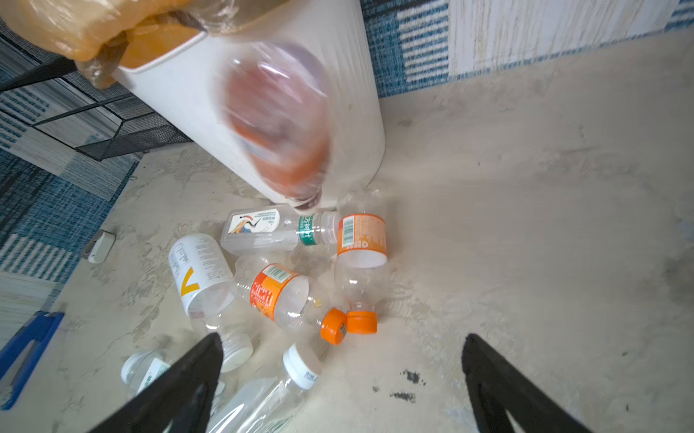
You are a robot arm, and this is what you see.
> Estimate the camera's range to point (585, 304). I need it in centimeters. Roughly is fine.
That's 22 centimeters.
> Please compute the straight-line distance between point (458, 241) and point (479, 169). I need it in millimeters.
They're about 97 millimeters apart.
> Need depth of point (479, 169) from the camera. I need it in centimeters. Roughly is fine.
About 31 centimeters.
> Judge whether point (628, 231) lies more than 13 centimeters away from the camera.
yes
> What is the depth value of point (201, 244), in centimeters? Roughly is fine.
It's 35 centimeters away.
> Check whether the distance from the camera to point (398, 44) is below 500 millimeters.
yes
